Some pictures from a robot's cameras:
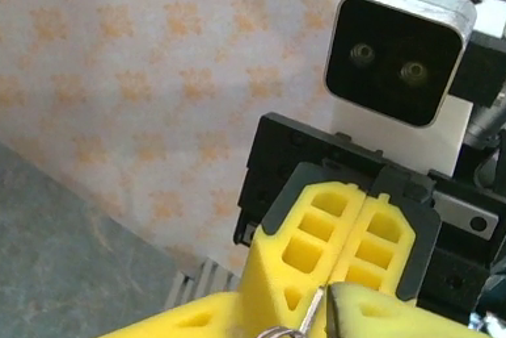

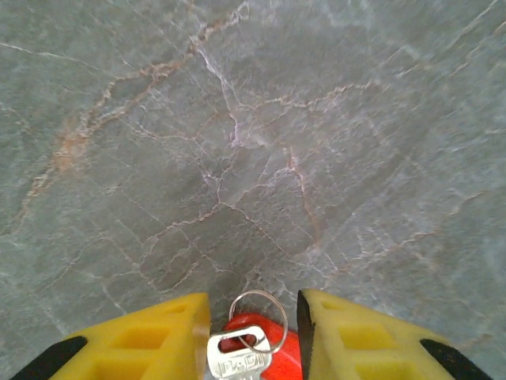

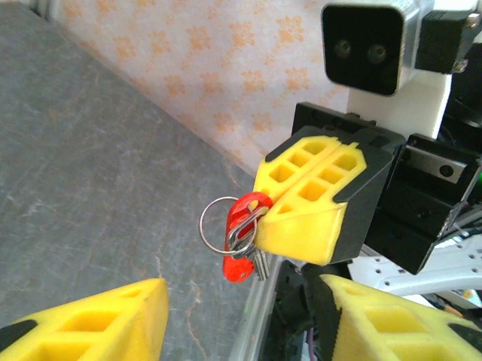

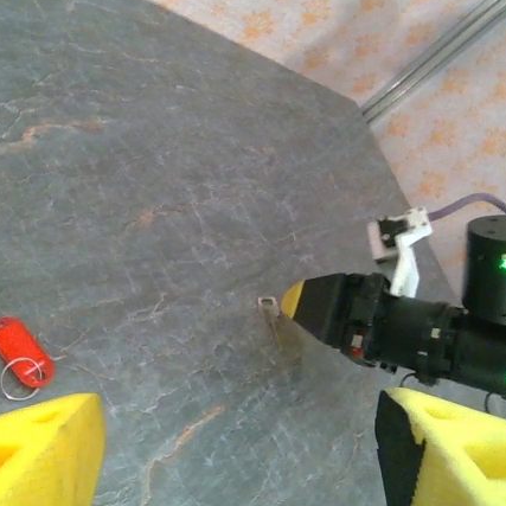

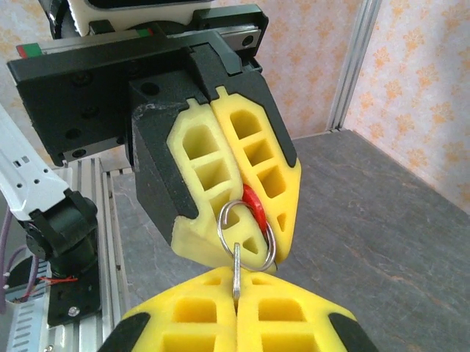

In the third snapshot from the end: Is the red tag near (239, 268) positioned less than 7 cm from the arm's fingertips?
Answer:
Yes.
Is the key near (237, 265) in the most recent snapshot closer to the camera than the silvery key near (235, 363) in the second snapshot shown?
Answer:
Yes.
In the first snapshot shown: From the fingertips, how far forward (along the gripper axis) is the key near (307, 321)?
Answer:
About 2.6 cm.
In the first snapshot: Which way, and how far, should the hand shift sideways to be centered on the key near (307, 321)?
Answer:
Right by 0.5 cm.
